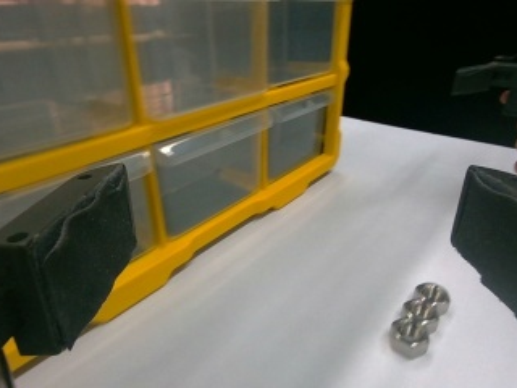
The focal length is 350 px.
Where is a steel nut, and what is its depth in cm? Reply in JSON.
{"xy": [409, 340], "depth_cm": 21.1}
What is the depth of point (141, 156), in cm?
21.6
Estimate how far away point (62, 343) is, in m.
0.07
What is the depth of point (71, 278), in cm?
6.8
